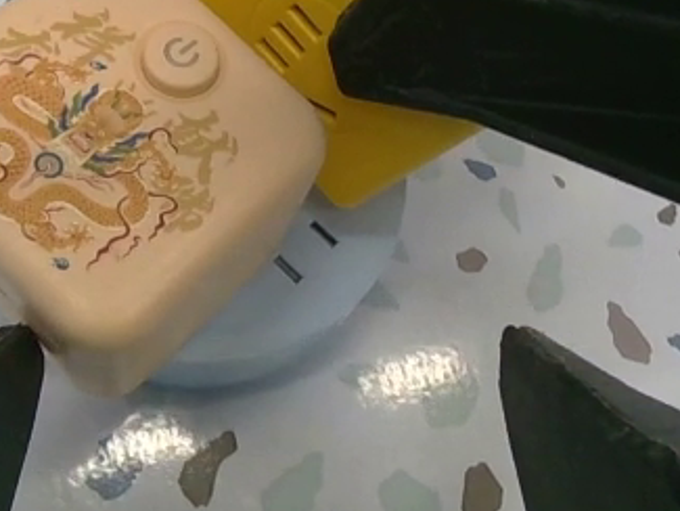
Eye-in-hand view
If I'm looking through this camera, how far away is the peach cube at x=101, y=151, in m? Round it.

~0.12 m

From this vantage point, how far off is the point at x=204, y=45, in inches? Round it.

~5 in

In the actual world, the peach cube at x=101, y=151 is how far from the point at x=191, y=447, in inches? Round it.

~4 in

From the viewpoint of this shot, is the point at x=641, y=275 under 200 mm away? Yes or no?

No

